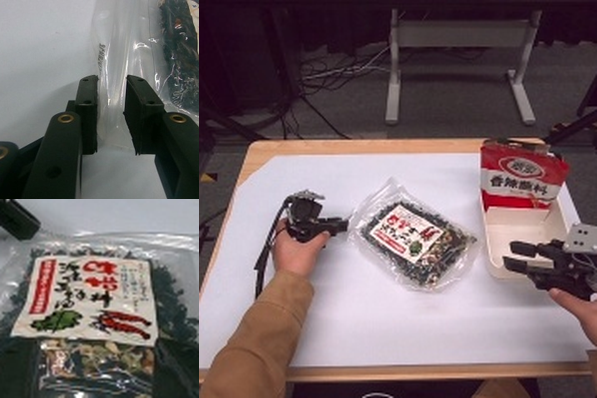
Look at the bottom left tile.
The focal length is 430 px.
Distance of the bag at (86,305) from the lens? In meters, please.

about 0.316m

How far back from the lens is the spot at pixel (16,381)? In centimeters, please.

about 8.1cm

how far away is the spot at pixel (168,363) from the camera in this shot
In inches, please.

about 3.6in

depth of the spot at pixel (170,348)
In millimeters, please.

about 96mm

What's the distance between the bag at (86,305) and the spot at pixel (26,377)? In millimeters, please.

about 234mm

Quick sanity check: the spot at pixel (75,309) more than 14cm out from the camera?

yes

